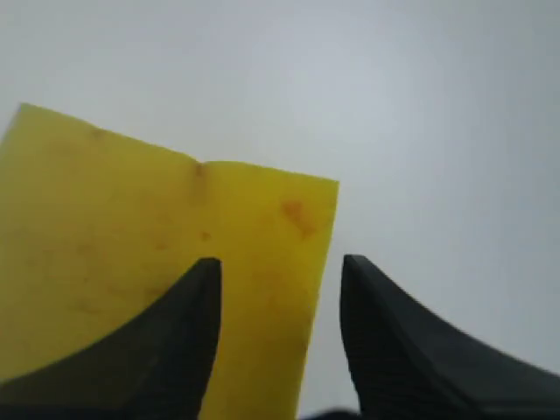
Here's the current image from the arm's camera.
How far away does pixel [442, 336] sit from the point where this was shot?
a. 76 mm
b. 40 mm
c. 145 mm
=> a
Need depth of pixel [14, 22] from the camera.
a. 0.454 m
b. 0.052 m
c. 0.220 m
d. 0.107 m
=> c
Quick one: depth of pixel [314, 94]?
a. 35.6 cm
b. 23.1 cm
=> b
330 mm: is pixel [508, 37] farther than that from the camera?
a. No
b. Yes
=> a
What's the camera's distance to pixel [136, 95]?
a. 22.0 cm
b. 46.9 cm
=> a
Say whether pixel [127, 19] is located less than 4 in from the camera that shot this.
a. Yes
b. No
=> b
